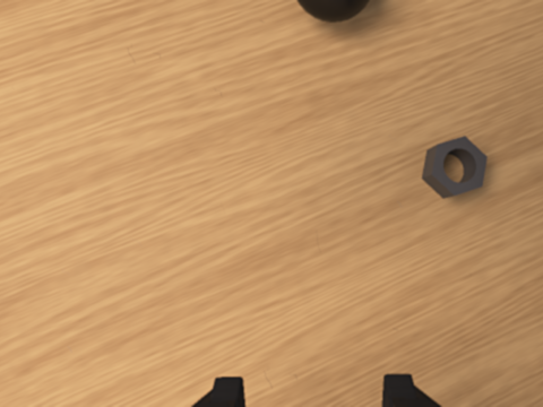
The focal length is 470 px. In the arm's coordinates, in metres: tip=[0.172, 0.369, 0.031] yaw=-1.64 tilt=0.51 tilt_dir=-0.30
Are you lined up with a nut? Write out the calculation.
Nut: at (467, 161)
Where the gripper would land: (286, 332)
Offset right in the image ≈ 0.089 m
Offset up in the image ≈ 0.080 m
Image right, in the arm's axes = (cos(yaw), sin(yaw)) = (cos(-1.64), sin(-1.64)) = (-0.069, -0.998)
Image up, in the arm's axes = (-sin(yaw), cos(yaw)) = (0.998, -0.069)
Move = offset right * image right + offset up * image up = 0.089 * (-0.069, -0.998) + 0.080 * (0.998, -0.069) = (0.074, -0.094) m
Goal = tip + move = (0.172, 0.369) + (0.074, -0.094) = (0.246, 0.275) m
Distance to move = sqrt(0.074^2 + (-0.094)^2) = 0.120 m
Lined up (within 0.02 m)? 0.120 >= 0.02, so no
